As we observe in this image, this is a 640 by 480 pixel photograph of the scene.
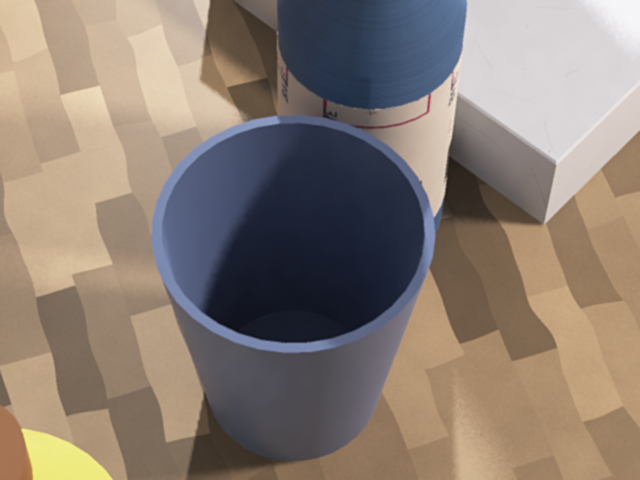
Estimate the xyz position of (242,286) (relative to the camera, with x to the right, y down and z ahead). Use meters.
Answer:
(-0.026, 0.015, 0.598)

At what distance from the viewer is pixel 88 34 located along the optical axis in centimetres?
68.6

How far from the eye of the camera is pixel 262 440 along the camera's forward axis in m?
0.577

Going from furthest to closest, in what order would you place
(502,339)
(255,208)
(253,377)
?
(502,339), (255,208), (253,377)

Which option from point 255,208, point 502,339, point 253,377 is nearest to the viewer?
point 253,377

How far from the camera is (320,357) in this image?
510 mm

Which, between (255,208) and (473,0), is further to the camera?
(473,0)

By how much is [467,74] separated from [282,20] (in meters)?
0.104

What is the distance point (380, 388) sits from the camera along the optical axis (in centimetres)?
57.3

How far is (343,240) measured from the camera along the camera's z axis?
0.582m

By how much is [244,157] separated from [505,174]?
121mm

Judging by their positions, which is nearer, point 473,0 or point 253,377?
point 253,377

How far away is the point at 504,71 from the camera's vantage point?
63.1 centimetres

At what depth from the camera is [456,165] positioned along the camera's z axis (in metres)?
0.655

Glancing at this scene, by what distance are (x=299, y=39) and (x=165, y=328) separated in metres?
0.126

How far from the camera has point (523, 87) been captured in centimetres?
62.7

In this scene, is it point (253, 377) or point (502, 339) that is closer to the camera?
point (253, 377)

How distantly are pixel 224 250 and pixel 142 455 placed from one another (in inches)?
2.89

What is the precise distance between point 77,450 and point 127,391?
6.03 inches

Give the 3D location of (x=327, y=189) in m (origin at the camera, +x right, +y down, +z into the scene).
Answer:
(0.002, -0.016, 0.568)

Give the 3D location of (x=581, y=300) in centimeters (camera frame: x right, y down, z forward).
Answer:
(9.0, 2.1, 62.5)

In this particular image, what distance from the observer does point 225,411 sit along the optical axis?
571 mm

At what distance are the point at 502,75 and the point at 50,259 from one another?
170 millimetres
